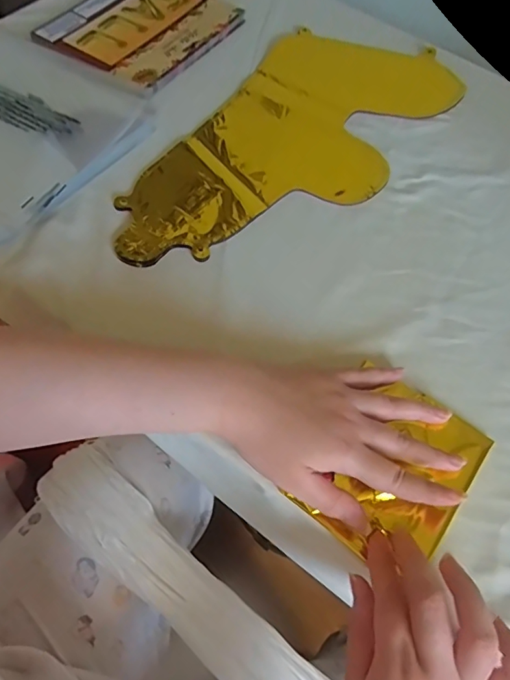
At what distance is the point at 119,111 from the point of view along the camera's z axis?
0.493 metres

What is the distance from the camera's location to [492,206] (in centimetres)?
48.5

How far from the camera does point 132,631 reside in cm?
47.7

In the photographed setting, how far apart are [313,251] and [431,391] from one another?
0.530 ft

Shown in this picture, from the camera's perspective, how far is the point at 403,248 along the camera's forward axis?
450mm

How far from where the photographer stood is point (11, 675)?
392 millimetres

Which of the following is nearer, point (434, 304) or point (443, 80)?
point (434, 304)

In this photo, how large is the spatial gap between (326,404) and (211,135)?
1.068 feet

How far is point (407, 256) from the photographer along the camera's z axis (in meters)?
0.446

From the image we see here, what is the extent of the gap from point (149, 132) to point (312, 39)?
0.261 metres

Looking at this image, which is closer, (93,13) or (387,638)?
(387,638)

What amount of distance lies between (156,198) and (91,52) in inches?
9.13

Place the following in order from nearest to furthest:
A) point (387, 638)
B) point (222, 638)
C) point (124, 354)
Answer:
point (387, 638) → point (124, 354) → point (222, 638)

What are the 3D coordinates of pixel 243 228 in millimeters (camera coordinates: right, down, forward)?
(-11, -104, 450)

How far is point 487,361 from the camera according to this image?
0.398m

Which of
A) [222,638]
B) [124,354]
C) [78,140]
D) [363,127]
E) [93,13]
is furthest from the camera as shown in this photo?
[93,13]

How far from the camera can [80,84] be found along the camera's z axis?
507 millimetres

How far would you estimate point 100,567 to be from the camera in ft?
1.510

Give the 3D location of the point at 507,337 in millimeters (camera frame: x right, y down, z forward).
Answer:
(214, -2, 411)

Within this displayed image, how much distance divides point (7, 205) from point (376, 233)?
33.9 cm

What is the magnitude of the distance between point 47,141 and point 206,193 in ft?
0.545

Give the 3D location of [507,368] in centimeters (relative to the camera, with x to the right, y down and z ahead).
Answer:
(20.7, 2.4, 39.6)

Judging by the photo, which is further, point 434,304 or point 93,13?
point 93,13
